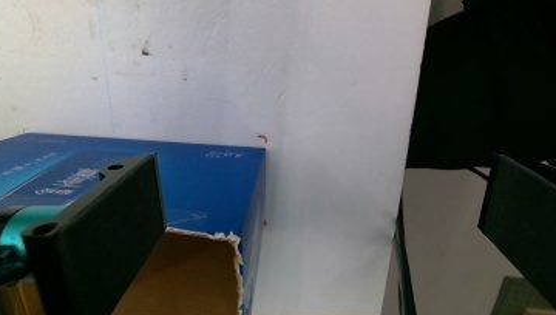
Q: Pick the nearer of pixel (x=490, y=65) and pixel (x=235, y=249). Return JSON.
A: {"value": "pixel (x=235, y=249)"}
Q: Could you estimate how far pixel (x=187, y=10) is from the camera (cm)? Return JSON.
A: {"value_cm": 30.3}
Q: Which would the camera see as farther away: pixel (x=522, y=312) or pixel (x=542, y=108)? Return JSON.
A: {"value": "pixel (x=522, y=312)"}
Q: Using depth, how far is pixel (x=542, y=108) from pixel (x=87, y=74) (cm)? Return JSON.
A: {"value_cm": 47.6}
Q: From this vantage point, how far off is pixel (x=87, y=74) (cm)? Return JSON.
A: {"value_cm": 32.4}
